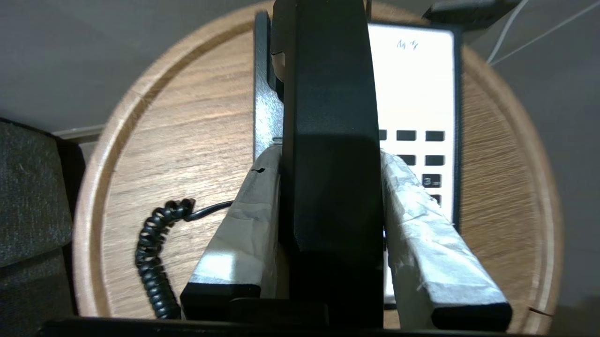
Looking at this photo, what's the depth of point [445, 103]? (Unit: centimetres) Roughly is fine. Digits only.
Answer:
22
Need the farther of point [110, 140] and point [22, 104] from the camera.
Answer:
point [22, 104]
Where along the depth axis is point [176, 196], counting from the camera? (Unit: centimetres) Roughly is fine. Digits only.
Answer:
25
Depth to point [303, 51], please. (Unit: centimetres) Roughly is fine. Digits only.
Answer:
11
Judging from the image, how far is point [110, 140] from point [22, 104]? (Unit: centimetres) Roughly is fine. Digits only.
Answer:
46
